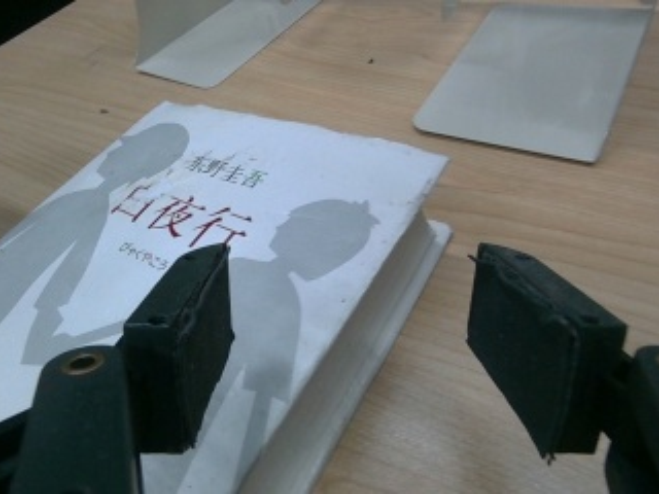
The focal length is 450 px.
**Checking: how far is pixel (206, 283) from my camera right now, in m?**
0.080 meters

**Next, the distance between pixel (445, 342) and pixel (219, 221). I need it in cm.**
8.6 centimeters

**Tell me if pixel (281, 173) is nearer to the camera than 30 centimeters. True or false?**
True

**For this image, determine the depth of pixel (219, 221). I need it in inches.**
5.9 inches

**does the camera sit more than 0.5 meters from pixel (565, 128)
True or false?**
False

